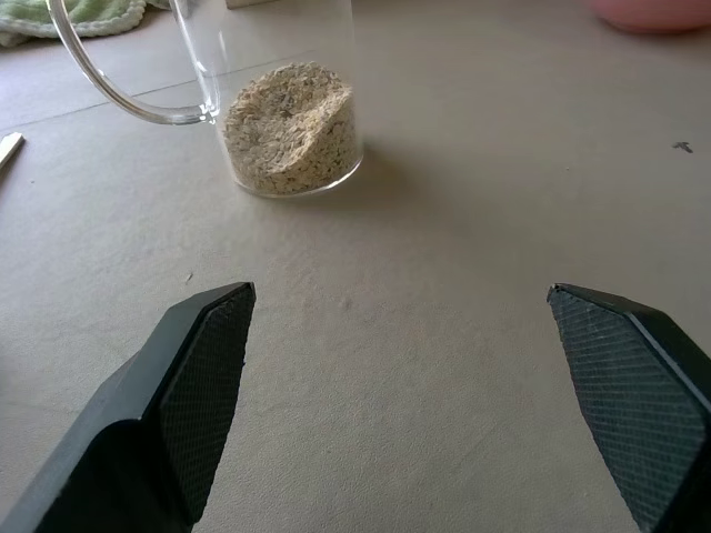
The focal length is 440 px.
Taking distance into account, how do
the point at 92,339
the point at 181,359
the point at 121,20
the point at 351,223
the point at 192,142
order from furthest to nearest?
1. the point at 121,20
2. the point at 192,142
3. the point at 351,223
4. the point at 92,339
5. the point at 181,359

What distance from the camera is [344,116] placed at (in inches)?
7.29

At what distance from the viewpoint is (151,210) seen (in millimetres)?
188

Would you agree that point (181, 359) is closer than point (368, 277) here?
Yes

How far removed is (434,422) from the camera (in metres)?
0.116

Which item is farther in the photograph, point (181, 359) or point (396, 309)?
point (396, 309)

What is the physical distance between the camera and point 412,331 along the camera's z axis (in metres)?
0.136

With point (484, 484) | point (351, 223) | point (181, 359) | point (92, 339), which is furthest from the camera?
point (351, 223)

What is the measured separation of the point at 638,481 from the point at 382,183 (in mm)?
143

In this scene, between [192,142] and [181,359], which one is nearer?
[181,359]

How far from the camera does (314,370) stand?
129 mm

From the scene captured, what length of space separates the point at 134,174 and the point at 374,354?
15.3 centimetres

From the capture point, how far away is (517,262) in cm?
15.1

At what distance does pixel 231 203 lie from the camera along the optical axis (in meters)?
0.188

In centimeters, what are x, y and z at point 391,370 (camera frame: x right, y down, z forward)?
(1.0, 3.0, 12.8)

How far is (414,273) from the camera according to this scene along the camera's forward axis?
152mm

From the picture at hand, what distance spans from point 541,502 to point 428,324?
0.056 metres

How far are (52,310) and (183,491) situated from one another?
12.0cm

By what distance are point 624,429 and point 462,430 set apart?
0.047m

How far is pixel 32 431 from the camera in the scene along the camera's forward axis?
0.121 m

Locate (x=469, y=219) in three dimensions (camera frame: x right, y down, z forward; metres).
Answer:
(0.043, -0.019, 0.168)

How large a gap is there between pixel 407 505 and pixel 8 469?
0.104 metres

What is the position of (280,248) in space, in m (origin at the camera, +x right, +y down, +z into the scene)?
(-0.029, -0.008, 0.166)
